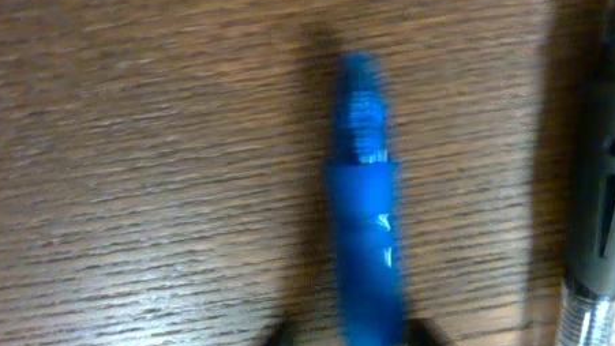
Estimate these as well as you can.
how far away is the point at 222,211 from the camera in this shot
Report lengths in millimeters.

The distance between the lens and the point at 222,211 is 86 millimeters.

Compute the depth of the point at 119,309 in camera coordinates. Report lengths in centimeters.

In this image, the depth of the point at 119,309 is roughly 9.6 centimeters.

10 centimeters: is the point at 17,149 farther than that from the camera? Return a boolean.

false

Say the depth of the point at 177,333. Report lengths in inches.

Looking through the camera, the point at 177,333 is about 3.9 inches away.

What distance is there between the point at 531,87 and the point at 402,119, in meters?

Measured point to point, the point at 531,87 and the point at 402,119 are 0.023 meters apart.

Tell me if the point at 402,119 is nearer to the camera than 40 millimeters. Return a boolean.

false

